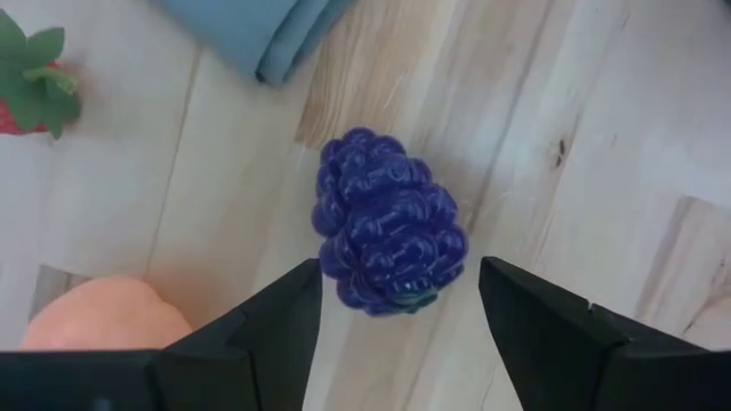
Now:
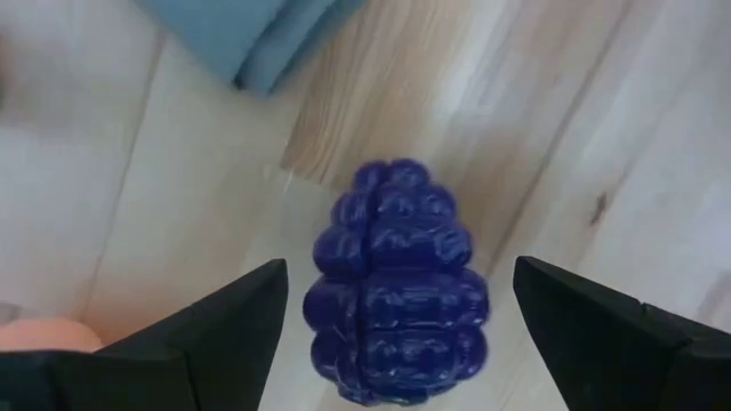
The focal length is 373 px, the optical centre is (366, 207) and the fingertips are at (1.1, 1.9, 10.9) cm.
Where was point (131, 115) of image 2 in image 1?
[176, 117]
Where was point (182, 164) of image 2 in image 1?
[218, 150]
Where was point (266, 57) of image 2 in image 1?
[278, 55]
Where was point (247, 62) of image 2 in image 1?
[263, 60]
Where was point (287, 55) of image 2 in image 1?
[294, 50]
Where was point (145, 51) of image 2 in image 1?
[187, 63]
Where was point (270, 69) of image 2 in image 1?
[282, 63]
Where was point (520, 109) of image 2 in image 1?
[482, 76]
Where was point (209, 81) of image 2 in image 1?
[237, 81]
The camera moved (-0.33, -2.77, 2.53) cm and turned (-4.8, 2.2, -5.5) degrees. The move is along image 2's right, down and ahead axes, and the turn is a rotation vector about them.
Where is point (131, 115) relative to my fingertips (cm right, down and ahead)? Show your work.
Match in image 1: (176, 117)
Lens distortion: small
Without the rotation = (176, 117) rotated by (4.8, -2.2, 5.5) degrees = (164, 61)
Shift in y = 61 − 115 = -54 px
Pixels from centre = 61 − 207 = -146 px
Depth = (focal length × move down − pixels from centre × move ahead) / shift = (373 × (-2.77) − (-146) × 2.53) / (-54) = (-1033.21 − (-369.38)) / (-54) = -663.83 / (-54) = 12.3 cm
Right of the camera = (x − centre x) × depth / focal length = (131 − 366) × 12.3 / 373 = -7.7 cm
Down from the camera = (y − centre y) × depth / focal length = (115 − 207) × 12.3 / 373 = -3.0 cm
From the fingertips = (right, down, depth) − fingertips = (-7.7, -3.0, 12.3) − (1.1, 1.9, 10.9) = (-8.8, -4.9, 1.4) cm
Would closing now pinch that exact spot? no
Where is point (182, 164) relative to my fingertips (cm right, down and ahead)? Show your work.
Match in image 1: (218, 150)
Lens distortion: small
Without the rotation = (218, 150) rotated by (4.8, -2.2, 5.5) degrees = (206, 101)
Shift in y = 101 − 164 = -63 px
Pixels from centre = 101 − 207 = -106 px
Depth = (focal length × move down − pixels from centre × move ahead) / shift = (373 × (-2.77) − (-106) × 2.53) / (-63) = (-1033.21 − (-268.18)) / (-63) = -765.03 / (-63) = 12.1 cm
Right of the camera = (x − centre x) × depth / focal length = (182 − 366) × 12.1 / 373 = -6.0 cm
Down from the camera = (y − centre y) × depth / focal length = (164 − 207) × 12.1 / 373 = -1.4 cm
From the fingertips = (right, down, depth) − fingertips = (-6.0, -1.4, 12.1) − (1.1, 1.9, 10.9) = (-7.1, -3.3, 1.2) cm
Would closing now pinch that exact spot? no
